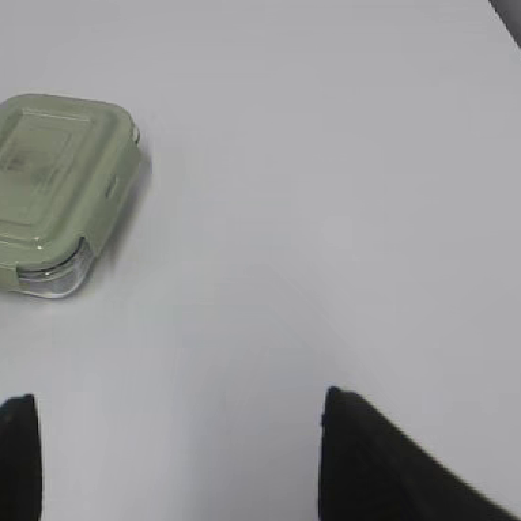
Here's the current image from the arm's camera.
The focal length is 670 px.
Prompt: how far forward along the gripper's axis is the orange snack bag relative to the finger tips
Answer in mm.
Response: I don't see any orange snack bag in this image.

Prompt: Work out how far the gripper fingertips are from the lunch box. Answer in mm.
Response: About 322mm.

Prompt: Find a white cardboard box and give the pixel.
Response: I can't answer that: there isn't a white cardboard box in the photo.

